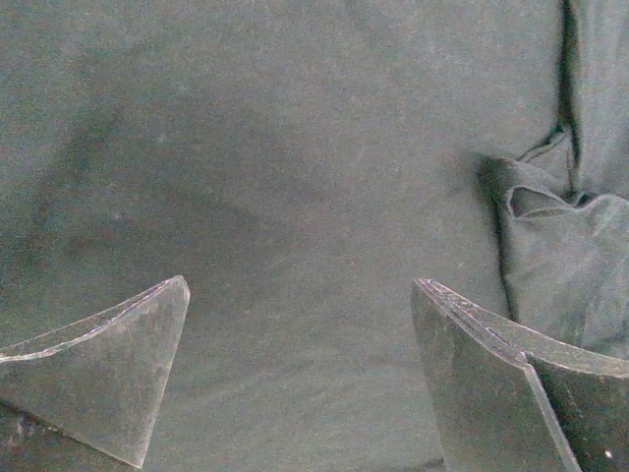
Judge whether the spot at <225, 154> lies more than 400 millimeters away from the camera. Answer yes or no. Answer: No
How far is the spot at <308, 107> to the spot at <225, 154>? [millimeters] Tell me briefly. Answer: The straight-line distance between the spot at <308, 107> and the spot at <225, 154> is 46 millimeters.
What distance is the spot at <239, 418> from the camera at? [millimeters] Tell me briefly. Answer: From where the picture was taken, the spot at <239, 418> is about 230 millimeters away.
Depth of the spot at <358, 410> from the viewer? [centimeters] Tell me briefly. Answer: From the viewpoint of this photo, the spot at <358, 410> is 26.8 centimeters away.
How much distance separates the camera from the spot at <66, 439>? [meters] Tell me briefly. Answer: In camera coordinates, the spot at <66, 439> has a depth of 0.077 meters.
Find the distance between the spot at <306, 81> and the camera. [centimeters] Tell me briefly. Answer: The camera is separated from the spot at <306, 81> by 18.0 centimeters.
